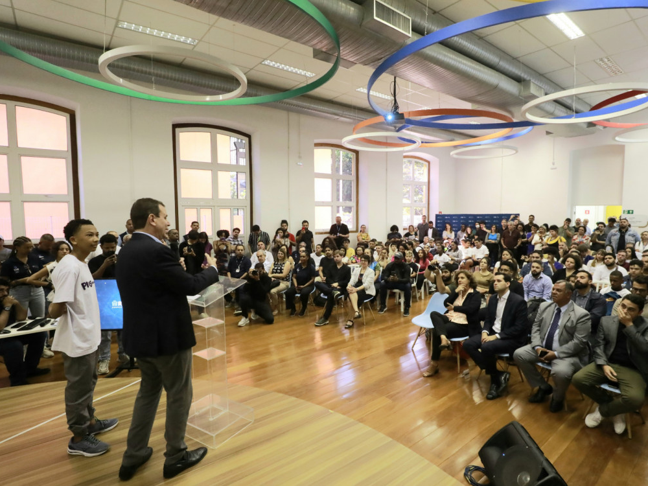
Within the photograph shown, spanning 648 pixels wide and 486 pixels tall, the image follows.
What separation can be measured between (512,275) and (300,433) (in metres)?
3.69

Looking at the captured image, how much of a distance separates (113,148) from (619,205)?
44.3ft

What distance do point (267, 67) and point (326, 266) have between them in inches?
167

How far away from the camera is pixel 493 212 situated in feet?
43.8

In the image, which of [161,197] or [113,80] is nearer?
[113,80]

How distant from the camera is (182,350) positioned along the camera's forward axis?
6.74 feet

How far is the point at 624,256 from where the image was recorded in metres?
5.76

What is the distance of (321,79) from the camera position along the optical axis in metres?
4.49

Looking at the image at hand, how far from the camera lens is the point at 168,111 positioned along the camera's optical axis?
8353 mm

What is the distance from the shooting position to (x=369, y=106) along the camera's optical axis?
10.6 meters

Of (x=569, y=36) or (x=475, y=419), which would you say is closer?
(x=475, y=419)

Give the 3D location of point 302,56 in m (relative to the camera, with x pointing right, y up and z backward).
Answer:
(-0.38, 3.50, -6.95)

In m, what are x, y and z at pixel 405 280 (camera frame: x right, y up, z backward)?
(1.48, -0.67, -6.57)

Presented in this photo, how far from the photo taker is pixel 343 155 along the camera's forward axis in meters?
12.0

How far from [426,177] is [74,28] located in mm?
11791

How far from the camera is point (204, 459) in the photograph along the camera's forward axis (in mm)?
2331

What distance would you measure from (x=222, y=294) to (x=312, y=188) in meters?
8.35

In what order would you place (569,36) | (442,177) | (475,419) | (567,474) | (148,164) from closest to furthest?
(567,474) → (475,419) → (569,36) → (148,164) → (442,177)

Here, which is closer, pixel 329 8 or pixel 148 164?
pixel 329 8

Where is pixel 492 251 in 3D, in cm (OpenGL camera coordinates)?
(463, -22, -988)

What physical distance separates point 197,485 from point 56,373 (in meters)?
3.09

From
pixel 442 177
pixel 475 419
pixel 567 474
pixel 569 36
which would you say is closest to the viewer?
pixel 567 474

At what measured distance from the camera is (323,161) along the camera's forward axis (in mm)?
11809
